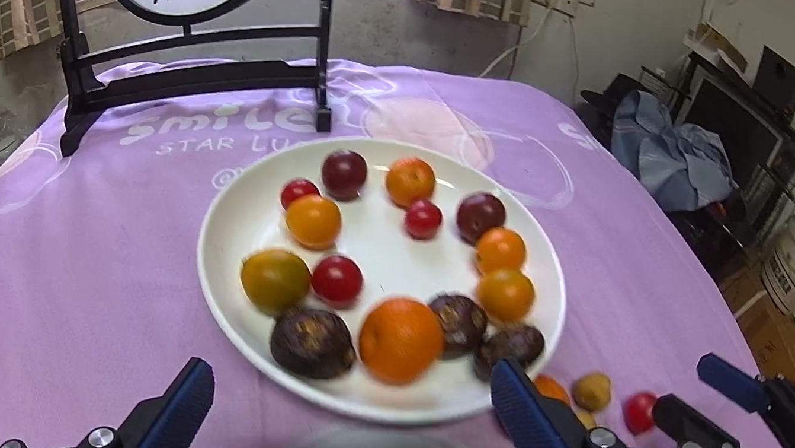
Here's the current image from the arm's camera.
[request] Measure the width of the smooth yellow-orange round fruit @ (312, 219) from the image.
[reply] 4 cm.
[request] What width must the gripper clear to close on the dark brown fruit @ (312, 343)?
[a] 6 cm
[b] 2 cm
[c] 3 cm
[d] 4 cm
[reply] [d] 4 cm
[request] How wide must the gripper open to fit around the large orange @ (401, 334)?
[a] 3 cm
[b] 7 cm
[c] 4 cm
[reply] [c] 4 cm
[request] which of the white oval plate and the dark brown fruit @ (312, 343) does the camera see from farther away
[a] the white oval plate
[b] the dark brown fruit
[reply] [a] the white oval plate
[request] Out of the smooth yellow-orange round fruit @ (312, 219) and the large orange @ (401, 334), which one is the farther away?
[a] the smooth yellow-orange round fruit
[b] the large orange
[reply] [a] the smooth yellow-orange round fruit
